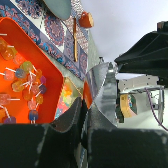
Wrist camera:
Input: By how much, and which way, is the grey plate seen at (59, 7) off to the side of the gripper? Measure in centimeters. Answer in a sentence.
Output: In the left-right direction, the grey plate seen at (59, 7) is displaced from the claw by 11.0 centimetres to the left.
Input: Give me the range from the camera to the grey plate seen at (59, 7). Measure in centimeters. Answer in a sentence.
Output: The camera is separated from the grey plate seen at (59, 7) by 45.8 centimetres.
